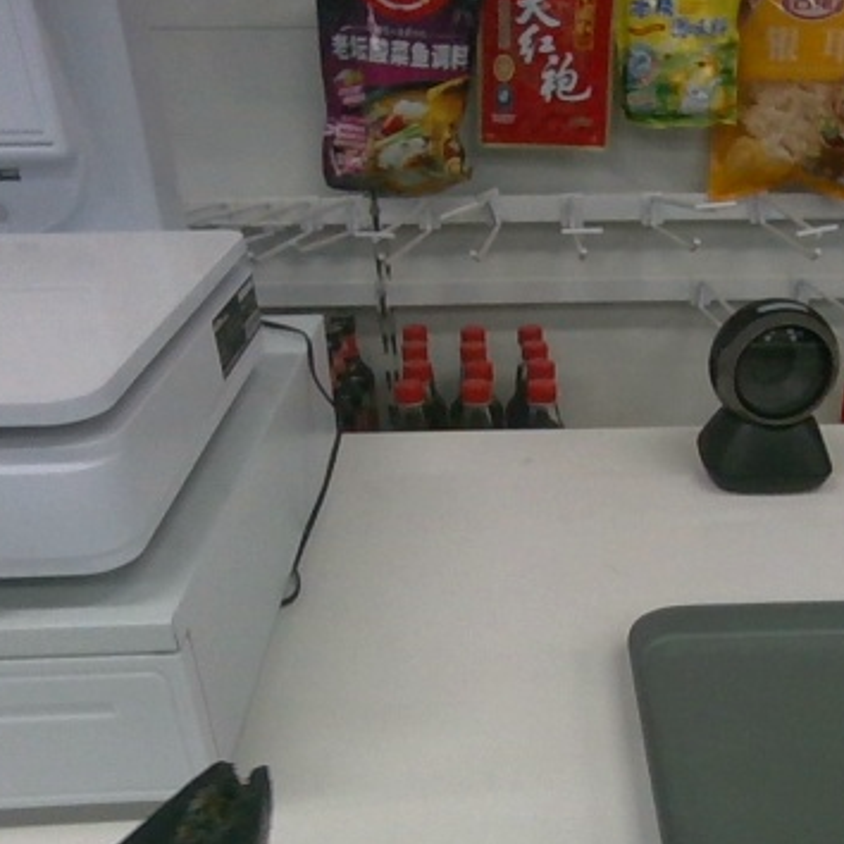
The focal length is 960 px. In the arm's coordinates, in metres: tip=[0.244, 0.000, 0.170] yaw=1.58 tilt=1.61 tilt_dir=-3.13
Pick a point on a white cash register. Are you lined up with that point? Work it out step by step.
White cash register: at (1, 504)
Where the gripper would land, going straight down: below the picture
Offset right in the picture ≈ -0.209 m
Offset up in the picture ≈ 0.236 m
Picture right, in the arm's axes = (cos(yaw), sin(yaw)) = (cos(1.58), sin(1.58)) = (-0.009, 1.000)
Picture up, in the arm's axes = (-sin(yaw), cos(yaw)) = (-1.000, -0.009)
Move = offset right * picture right + offset up * picture up = -0.209 * (-0.009, 1.000) + 0.236 * (-1.000, -0.009) = (-0.234, -0.211) m
New position = tip + move = (0.244, 0.000) + (-0.234, -0.211) = (0.010, -0.211) m
Length of the move = sqrt((-0.234)^2 + (-0.211)^2) = 0.315 m
Lined up (within 0.02 m)? 0.315 >= 0.02, so no
